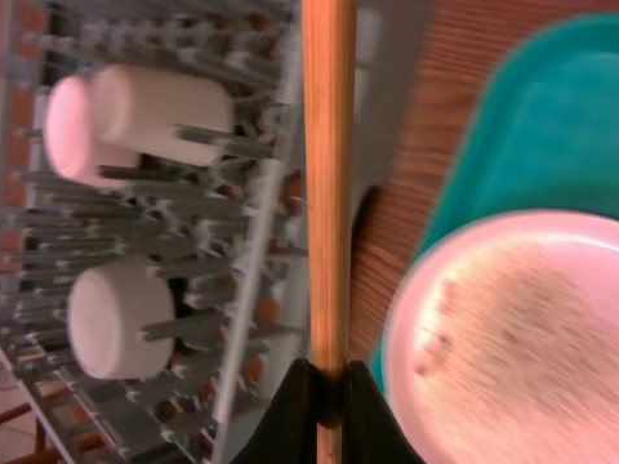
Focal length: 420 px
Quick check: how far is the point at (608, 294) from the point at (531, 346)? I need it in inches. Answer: Close to 1.9in.
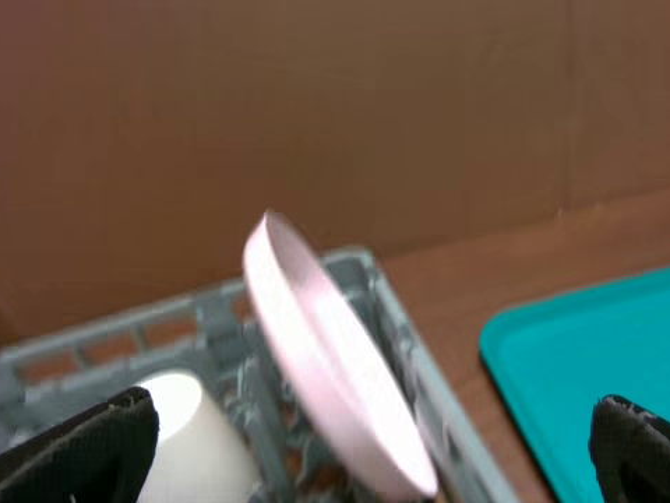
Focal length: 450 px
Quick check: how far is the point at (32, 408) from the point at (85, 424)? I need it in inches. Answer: Close to 16.6in.
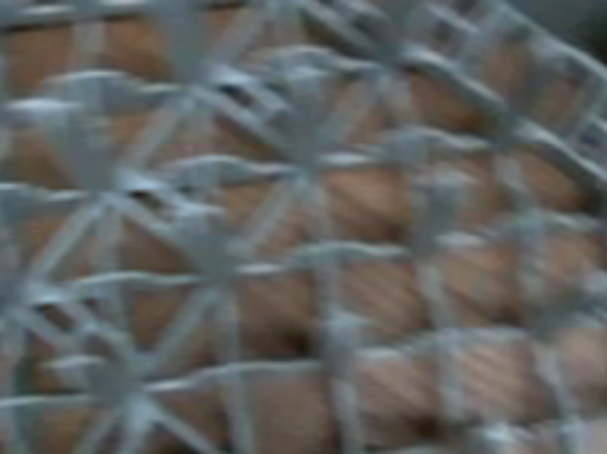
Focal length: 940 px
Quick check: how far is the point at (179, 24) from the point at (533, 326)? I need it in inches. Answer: Close to 6.9in.
